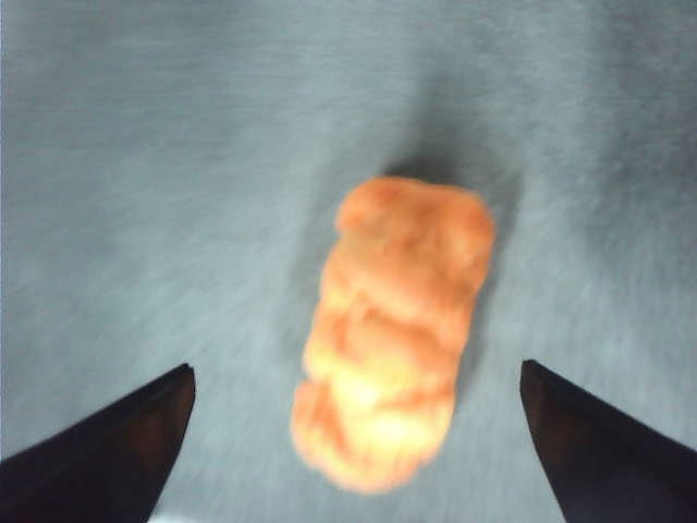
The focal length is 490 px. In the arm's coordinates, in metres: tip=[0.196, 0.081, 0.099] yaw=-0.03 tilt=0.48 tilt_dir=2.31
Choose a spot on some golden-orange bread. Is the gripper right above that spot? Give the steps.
Golden-orange bread: pixel (407, 262)
Where the gripper would land: (397, 349)
Gap right in the image: about 0.002 m
Gap up in the image: about 0.028 m
Image right, in the arm's axes = (cos(yaw), sin(yaw)) = (cos(-0.03), sin(-0.03)) = (1.000, -0.030)
Image up, in the arm's axes = (-sin(yaw), cos(yaw)) = (0.030, 1.000)
Move = gap right * image right + gap up * image up = 0.002 * (1.000, -0.030) + 0.028 * (0.030, 1.000) = (0.003, 0.028) m
New position = tip + move = (0.196, 0.081) + (0.003, 0.028) = (0.199, 0.109) m
Distance to move = sqrt(0.003^2 + 0.028^2) = 0.028 m
Lined up (within 0.02 m)? 0.028 >= 0.02, so no
